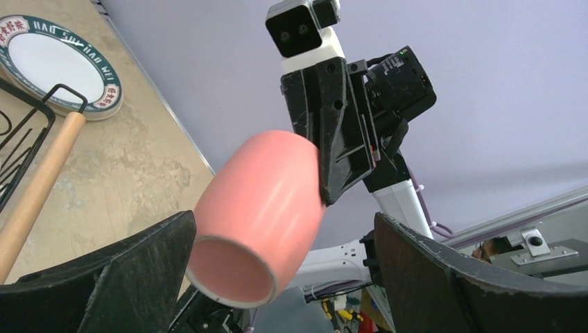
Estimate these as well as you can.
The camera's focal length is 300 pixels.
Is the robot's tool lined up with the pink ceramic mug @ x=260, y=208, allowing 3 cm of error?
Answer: yes
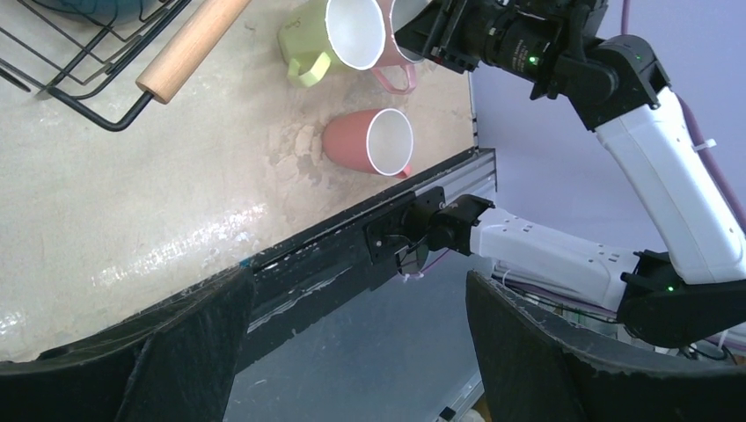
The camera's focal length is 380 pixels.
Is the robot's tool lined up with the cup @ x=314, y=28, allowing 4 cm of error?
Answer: no
